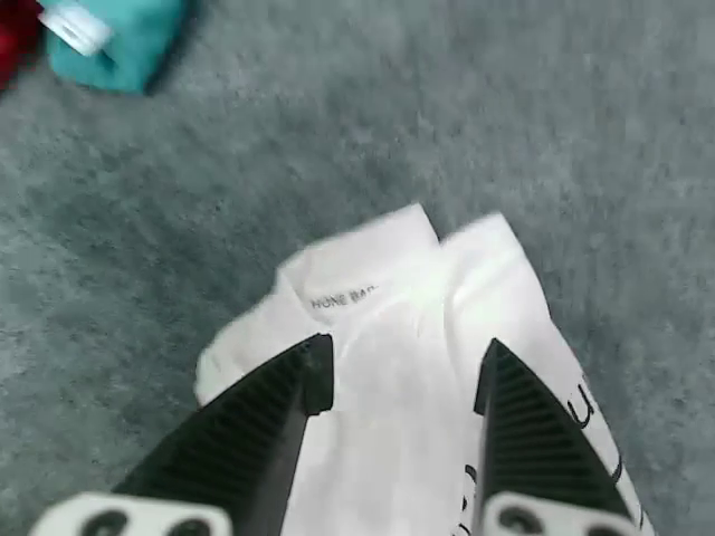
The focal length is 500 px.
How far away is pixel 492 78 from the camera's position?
203 mm

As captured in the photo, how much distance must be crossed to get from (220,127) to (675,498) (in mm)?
244

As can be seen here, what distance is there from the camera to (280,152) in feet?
0.635

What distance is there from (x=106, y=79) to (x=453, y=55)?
12.9 cm

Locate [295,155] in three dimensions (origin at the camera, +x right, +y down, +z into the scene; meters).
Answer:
(-0.028, -0.044, 0.194)

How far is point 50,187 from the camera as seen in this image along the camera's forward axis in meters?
0.185

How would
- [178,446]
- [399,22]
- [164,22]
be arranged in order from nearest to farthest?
[178,446] < [164,22] < [399,22]

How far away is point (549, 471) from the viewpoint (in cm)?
8.5

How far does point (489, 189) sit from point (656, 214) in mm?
73

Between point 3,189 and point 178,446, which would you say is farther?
point 3,189

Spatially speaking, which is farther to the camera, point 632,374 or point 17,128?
point 632,374

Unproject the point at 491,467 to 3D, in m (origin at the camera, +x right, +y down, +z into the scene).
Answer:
(0.021, 0.034, 0.087)

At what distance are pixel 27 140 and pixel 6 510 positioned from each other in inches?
5.42

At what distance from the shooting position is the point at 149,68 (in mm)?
180

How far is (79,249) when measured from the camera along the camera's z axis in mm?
187

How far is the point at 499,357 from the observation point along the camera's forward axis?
12.5cm

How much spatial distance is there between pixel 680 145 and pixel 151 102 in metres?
0.214

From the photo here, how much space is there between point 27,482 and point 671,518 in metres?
0.262

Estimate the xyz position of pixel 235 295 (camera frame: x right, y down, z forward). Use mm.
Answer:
(-51, 10, 194)

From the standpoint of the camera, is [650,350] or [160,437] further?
[650,350]

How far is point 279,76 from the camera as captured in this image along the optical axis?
7.56 inches

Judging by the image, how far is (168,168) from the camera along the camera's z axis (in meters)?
0.189

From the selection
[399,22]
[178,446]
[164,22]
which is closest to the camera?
[178,446]
